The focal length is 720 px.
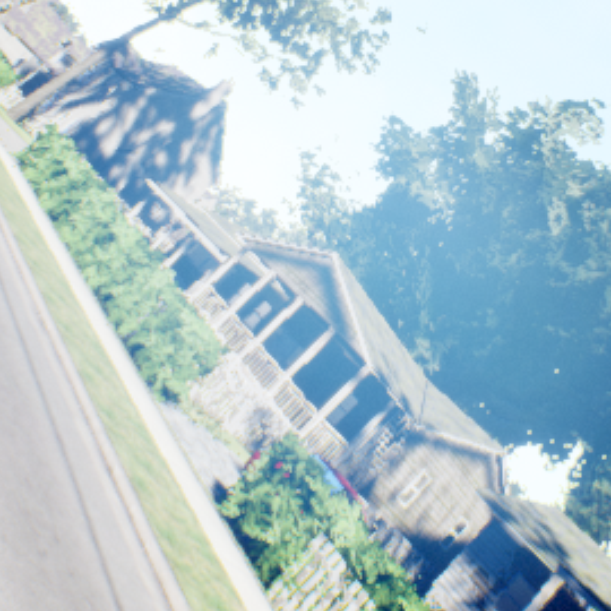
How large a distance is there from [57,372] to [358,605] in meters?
5.74

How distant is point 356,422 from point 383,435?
9.32 feet

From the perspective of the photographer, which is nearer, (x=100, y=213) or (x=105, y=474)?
(x=105, y=474)

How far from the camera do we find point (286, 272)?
32.1m

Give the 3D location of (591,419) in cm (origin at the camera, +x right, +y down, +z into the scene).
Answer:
(2497, 945, 6361)

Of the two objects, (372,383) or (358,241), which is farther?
(358,241)

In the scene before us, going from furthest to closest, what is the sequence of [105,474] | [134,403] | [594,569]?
[594,569] > [134,403] > [105,474]

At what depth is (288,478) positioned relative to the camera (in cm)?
1384

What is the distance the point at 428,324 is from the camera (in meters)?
64.6

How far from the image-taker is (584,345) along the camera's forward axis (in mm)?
55390

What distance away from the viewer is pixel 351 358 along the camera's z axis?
3392 centimetres

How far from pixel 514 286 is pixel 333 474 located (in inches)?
1773

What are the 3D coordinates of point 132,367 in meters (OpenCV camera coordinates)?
(-3.62, 1.14, 16.94)

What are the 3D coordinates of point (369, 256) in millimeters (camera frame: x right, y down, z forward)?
(6067, -4710, 65670)

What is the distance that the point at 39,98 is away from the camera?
4050 cm

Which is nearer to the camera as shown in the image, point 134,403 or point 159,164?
point 134,403

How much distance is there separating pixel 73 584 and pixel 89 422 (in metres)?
4.27

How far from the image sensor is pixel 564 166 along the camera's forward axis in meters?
61.0

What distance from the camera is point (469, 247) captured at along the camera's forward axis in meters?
64.5

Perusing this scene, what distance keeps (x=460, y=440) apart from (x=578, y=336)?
3110 centimetres

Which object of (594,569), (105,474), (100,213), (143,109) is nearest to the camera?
(105,474)

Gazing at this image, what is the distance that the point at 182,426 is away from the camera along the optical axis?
57.0ft

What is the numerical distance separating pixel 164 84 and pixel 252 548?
147 feet
